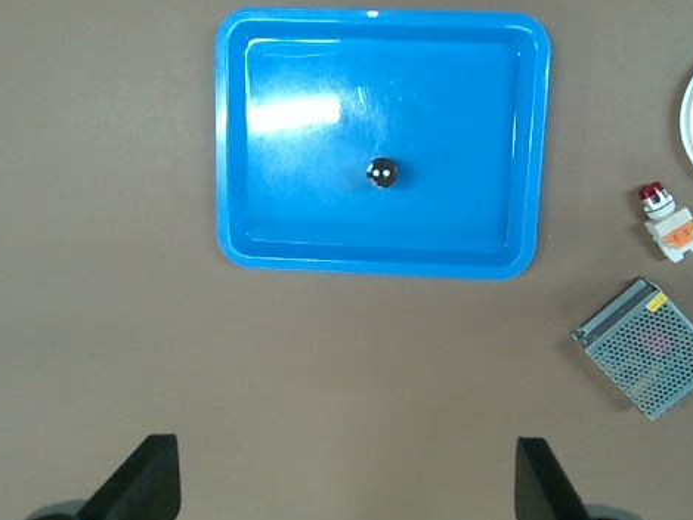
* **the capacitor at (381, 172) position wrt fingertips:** 9 millimeters to the right; 107 millimeters up; 416 millimeters forward
